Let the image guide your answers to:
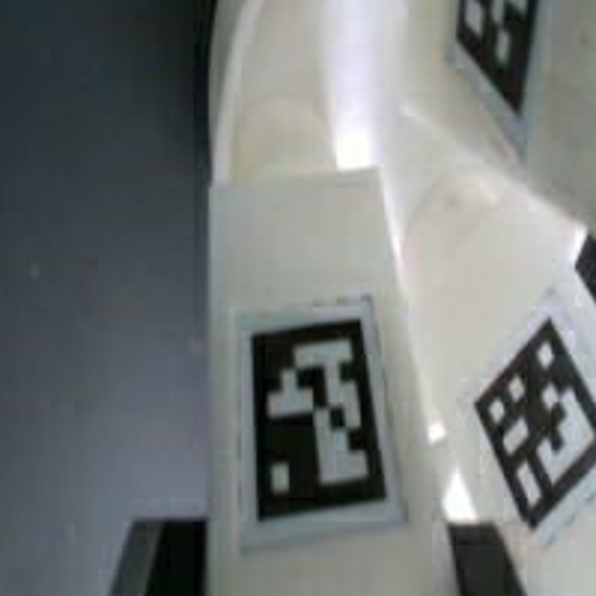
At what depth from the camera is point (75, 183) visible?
121 mm

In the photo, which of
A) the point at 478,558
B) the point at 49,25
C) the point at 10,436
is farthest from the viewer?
the point at 10,436

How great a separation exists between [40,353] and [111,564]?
48mm

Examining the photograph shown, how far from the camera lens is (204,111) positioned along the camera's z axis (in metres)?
0.13

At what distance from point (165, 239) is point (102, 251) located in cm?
1.6

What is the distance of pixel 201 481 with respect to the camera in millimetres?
157

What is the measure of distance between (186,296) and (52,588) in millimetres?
68

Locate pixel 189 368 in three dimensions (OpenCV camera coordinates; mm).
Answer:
(-34, 12, 145)

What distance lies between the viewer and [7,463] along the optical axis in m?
0.13

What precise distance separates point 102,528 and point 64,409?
0.03 m

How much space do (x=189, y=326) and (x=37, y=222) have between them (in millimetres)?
43

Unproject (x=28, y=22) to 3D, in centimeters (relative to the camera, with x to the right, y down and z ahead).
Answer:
(-6.2, -3.6, 10.8)

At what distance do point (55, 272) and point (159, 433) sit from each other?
41 millimetres

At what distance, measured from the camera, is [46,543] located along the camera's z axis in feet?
0.47

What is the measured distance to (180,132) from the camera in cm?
12.7

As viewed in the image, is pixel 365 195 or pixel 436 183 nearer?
pixel 365 195

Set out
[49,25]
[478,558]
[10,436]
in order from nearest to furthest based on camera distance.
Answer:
[478,558] < [49,25] < [10,436]

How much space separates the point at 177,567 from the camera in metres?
0.07

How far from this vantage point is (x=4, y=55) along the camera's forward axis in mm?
108

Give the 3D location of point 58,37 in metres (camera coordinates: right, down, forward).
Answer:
(-0.057, -0.035, 0.111)

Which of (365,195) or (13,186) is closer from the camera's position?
(365,195)

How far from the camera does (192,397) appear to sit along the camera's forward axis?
148 millimetres

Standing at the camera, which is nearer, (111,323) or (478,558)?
(478,558)
